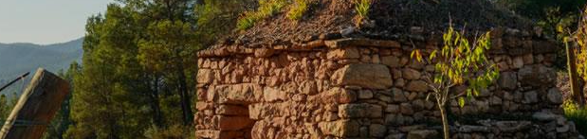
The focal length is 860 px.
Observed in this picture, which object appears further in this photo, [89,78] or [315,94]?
[89,78]

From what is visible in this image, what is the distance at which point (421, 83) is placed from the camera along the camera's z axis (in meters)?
9.63

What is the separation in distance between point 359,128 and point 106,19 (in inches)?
824

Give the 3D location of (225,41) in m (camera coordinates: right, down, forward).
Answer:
(-0.88, -0.37, 11.13)

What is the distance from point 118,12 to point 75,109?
4.02m

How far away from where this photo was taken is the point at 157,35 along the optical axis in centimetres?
2437

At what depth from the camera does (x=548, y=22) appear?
25.8 m

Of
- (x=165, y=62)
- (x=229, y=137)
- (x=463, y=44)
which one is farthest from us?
(x=165, y=62)

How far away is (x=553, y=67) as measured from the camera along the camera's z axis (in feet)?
35.0

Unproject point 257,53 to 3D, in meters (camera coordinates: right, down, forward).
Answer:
(-0.43, -0.19, 10.33)

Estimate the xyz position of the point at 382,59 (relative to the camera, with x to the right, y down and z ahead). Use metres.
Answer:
(0.98, -0.11, 9.42)

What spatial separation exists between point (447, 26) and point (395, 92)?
1200mm

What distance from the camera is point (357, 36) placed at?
9.30 m

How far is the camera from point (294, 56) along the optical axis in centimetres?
997

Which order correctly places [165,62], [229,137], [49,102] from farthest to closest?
[165,62] → [229,137] → [49,102]

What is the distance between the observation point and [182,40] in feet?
79.3

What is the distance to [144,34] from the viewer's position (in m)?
27.1

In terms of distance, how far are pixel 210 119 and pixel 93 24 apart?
2305cm

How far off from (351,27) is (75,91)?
23.2 m

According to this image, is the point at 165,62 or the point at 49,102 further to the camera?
the point at 165,62

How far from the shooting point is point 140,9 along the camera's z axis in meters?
27.9

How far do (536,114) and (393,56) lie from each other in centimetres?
210

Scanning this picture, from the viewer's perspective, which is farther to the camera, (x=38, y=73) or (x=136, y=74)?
(x=136, y=74)
